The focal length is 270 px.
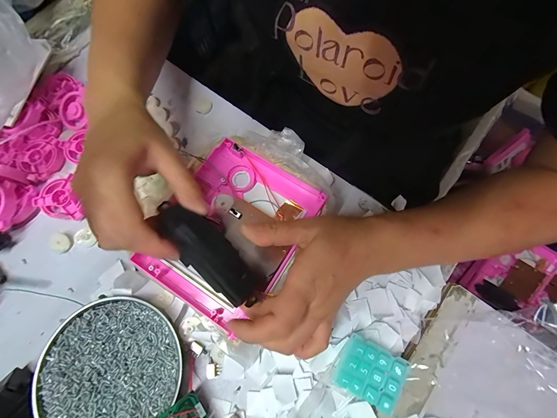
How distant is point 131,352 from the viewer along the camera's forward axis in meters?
0.274

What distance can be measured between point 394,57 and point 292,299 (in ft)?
0.627

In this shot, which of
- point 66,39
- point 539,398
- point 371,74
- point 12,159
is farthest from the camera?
point 66,39

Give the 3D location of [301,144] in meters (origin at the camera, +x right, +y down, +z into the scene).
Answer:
(0.025, -0.072, 0.305)

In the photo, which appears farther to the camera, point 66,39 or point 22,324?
point 66,39

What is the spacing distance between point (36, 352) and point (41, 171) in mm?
204

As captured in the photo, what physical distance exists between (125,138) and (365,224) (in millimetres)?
199

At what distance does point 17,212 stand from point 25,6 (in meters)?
0.291

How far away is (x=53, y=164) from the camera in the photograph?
0.334 m

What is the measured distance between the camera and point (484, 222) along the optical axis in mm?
229

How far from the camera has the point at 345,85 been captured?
0.248 m

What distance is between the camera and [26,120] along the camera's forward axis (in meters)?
0.329

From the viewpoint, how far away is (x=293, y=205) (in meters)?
0.292

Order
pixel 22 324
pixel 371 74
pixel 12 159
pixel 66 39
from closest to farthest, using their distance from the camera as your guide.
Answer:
pixel 371 74 → pixel 22 324 → pixel 12 159 → pixel 66 39

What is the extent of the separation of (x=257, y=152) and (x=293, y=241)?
0.126 metres

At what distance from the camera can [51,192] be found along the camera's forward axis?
32.1 centimetres

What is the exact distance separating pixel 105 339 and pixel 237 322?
17.6cm

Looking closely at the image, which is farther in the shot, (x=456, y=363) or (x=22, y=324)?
(x=22, y=324)

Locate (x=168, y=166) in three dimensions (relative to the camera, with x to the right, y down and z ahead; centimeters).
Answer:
(-8.6, -3.4, 21.3)

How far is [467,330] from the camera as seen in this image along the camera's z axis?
0.871 feet

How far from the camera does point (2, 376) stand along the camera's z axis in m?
0.279

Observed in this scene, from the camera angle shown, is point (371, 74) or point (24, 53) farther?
point (24, 53)

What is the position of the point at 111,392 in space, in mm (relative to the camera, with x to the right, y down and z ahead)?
(-161, 177, 261)
